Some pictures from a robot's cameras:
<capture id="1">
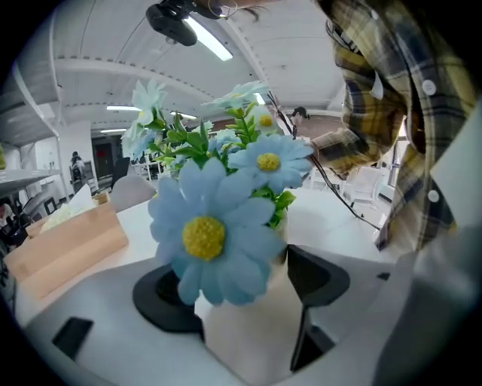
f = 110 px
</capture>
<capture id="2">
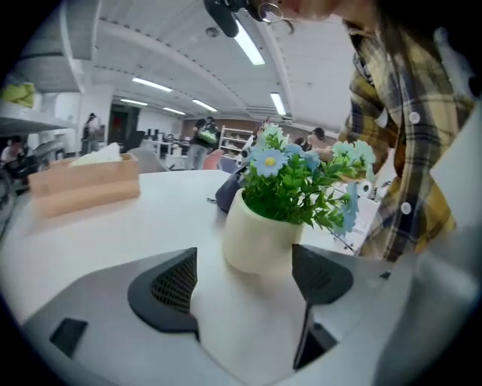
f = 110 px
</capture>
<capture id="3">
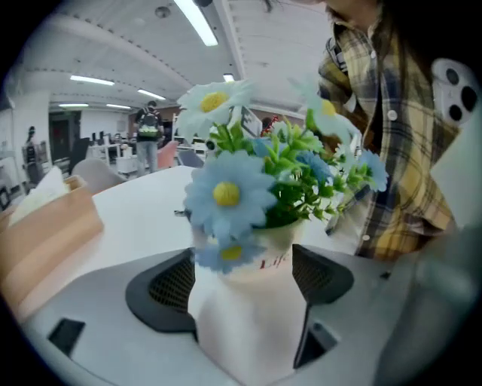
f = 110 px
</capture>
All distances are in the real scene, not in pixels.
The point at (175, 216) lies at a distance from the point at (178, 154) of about 0.69 m.
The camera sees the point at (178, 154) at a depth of 0.72 m.
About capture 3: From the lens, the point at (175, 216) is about 0.20 m away.
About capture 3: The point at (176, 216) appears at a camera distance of 0.20 m.
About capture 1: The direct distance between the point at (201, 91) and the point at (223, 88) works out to 0.66 m.
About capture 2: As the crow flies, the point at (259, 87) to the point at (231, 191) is 3.77 m.
